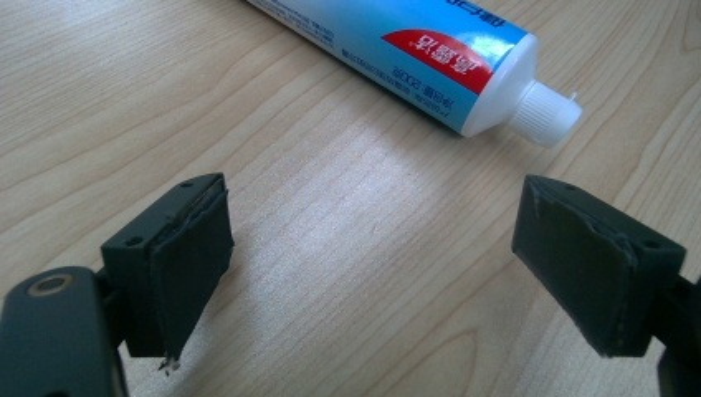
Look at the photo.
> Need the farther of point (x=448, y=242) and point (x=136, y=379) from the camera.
point (x=448, y=242)
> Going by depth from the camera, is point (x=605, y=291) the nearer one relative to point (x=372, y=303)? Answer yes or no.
yes
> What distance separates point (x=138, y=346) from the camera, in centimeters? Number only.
6.7
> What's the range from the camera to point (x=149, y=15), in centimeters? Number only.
14.8
